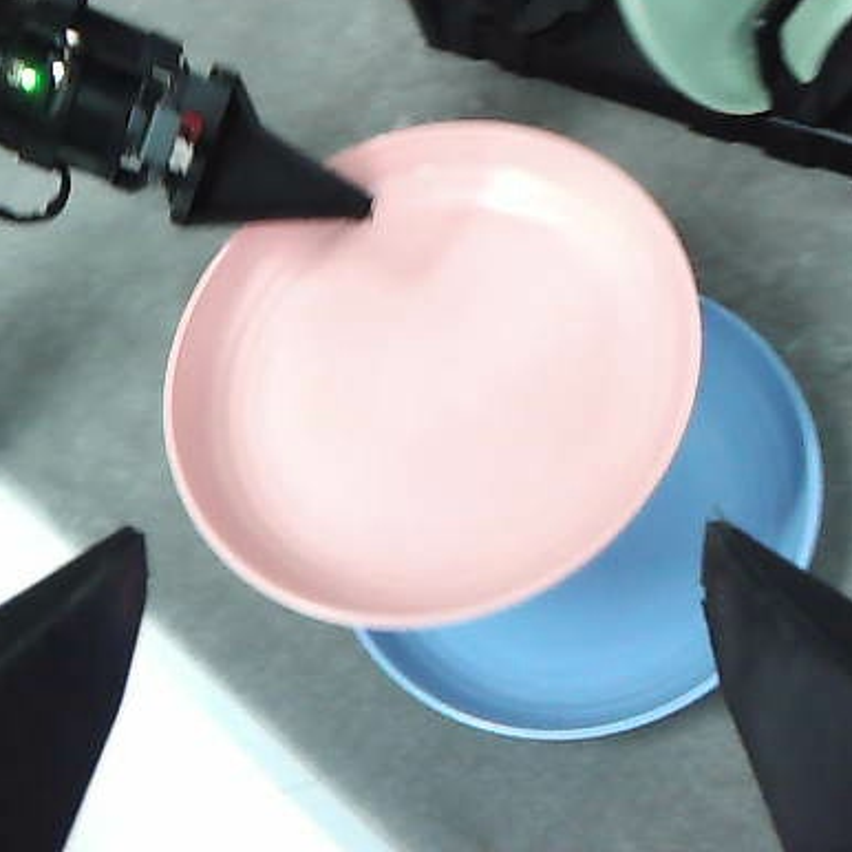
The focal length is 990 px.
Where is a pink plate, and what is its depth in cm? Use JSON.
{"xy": [429, 400], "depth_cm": 37.1}
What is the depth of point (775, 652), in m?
0.100
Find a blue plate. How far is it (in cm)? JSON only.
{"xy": [599, 654], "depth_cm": 37.7}
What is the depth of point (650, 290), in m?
0.357
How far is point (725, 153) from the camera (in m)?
0.495
